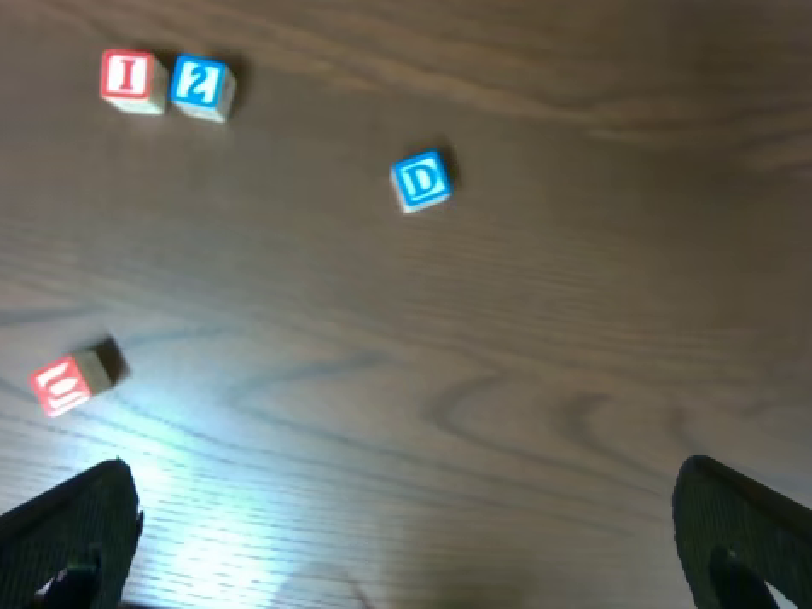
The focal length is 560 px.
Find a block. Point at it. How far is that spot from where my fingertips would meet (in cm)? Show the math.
Where the fingertips would meet: at (396, 502), depth ≈ 9.5 cm
Block: at (132, 72), depth ≈ 34.2 cm
Ahead = object depth - fingertip depth = 34.2 - 9.5 = 24.7 cm
Right of the fingertips ≈ -16.5 cm
Down from the fingertips ≈ -17.6 cm
Distance = √(ahead² + right² + down²) = √(24.7² + (-16.5)² + (-17.6)²) = 34.5 cm
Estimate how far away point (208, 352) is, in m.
0.378
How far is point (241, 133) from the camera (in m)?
0.377
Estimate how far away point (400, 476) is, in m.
0.385
